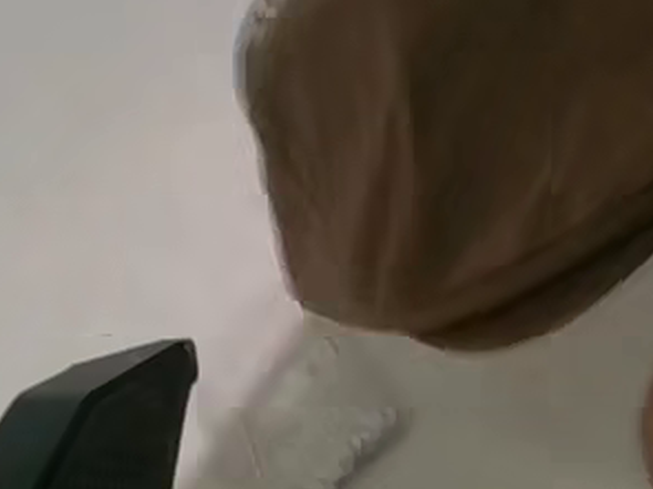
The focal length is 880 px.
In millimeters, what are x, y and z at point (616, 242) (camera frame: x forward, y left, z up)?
(183, -62, 0)

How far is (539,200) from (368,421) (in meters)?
0.349

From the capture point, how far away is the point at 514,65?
19.8cm

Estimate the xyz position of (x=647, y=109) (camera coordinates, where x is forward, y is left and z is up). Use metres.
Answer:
(0.177, -0.066, 0.028)

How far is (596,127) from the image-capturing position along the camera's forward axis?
0.605 feet

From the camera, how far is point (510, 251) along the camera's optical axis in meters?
0.193

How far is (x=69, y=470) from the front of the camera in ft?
0.234

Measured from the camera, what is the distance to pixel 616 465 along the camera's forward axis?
1.275ft

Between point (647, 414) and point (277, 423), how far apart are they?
0.272 metres

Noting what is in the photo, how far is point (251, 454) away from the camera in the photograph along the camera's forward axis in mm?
586

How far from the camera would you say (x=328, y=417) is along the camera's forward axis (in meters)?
0.548

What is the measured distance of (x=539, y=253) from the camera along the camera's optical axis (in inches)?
7.42

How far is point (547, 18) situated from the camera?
7.65 inches

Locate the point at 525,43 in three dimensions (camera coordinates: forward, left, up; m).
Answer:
(0.197, -0.045, 0.045)
